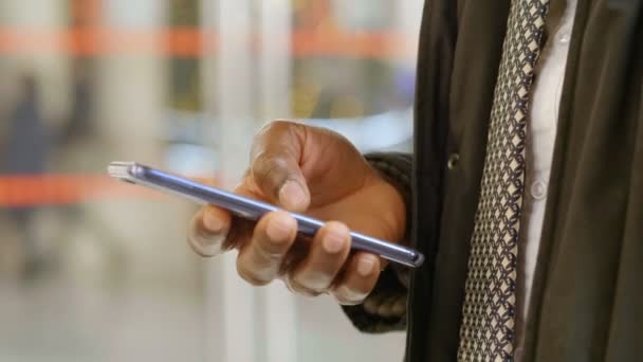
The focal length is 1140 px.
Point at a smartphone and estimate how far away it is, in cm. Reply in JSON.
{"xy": [250, 207], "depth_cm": 52.8}
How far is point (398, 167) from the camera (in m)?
0.67
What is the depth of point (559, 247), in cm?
50.4
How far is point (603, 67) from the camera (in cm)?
49.7
